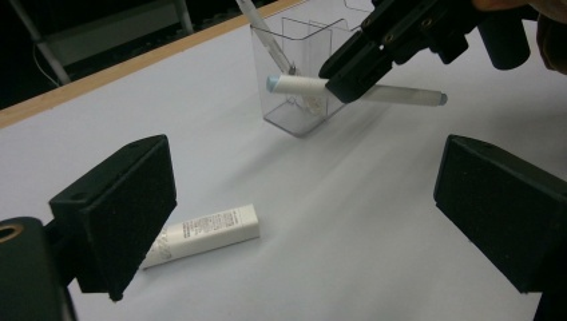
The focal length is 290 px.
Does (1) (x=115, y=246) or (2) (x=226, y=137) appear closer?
(1) (x=115, y=246)

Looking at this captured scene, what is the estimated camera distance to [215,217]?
0.21 metres

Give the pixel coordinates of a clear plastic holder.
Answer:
(301, 114)

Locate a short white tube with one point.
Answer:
[203,234]

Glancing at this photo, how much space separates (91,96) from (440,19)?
41.3 centimetres

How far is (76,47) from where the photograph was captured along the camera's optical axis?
4.733 feet

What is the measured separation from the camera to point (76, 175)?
0.28m

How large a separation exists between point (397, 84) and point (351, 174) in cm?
16.8

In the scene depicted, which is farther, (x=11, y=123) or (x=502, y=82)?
(x=11, y=123)

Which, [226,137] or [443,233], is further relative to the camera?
[226,137]

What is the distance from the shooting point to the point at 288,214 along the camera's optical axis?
233 millimetres

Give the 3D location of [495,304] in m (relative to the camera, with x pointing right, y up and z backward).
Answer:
(0.129, -0.088, -0.176)

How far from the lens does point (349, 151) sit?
0.28 meters

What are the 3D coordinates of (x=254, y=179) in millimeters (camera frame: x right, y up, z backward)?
(-26, -17, -263)

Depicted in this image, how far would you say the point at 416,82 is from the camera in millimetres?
362

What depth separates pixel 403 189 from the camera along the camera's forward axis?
243 mm

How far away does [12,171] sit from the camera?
291 mm

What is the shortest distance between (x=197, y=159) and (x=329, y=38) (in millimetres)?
167

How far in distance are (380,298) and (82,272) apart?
0.17m
